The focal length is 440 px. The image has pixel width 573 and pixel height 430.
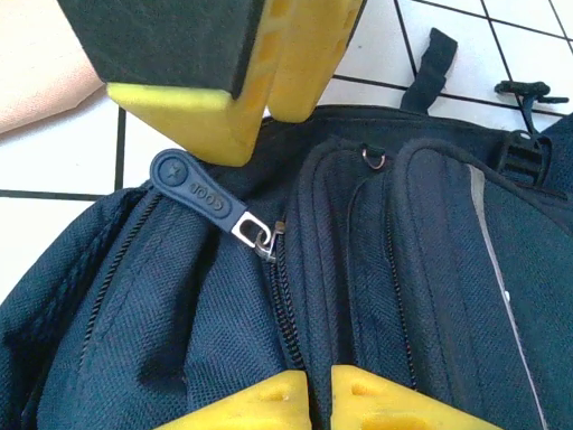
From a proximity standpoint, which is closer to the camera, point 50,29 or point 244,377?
point 244,377

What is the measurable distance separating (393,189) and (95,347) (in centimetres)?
9.7

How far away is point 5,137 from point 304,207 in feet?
0.540

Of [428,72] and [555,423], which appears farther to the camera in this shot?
[428,72]

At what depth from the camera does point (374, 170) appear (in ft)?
0.554

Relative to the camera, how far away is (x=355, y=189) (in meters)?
0.153

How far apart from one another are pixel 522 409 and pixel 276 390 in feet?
0.287

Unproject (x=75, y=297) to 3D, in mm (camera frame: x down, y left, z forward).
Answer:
(24, 60, 128)

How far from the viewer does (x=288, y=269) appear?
115mm

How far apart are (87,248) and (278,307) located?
61mm

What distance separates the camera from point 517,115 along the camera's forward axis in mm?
347

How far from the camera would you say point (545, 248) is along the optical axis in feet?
0.583

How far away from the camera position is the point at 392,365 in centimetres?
11.4

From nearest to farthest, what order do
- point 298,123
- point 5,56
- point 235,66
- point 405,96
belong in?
1. point 235,66
2. point 298,123
3. point 5,56
4. point 405,96

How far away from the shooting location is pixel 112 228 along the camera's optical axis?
5.21 inches

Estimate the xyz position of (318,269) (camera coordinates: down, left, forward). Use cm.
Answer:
(1.4, -0.8, 11.3)

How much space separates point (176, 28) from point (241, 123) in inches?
1.04

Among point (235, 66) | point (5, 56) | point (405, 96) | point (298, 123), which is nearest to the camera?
point (235, 66)

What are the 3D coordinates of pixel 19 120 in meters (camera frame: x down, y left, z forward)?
(-0.043, 0.123, 0.209)

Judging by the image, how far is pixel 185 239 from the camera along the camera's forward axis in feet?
0.388

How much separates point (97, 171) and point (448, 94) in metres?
0.251

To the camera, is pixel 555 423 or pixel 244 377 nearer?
pixel 244 377

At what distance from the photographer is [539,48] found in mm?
402
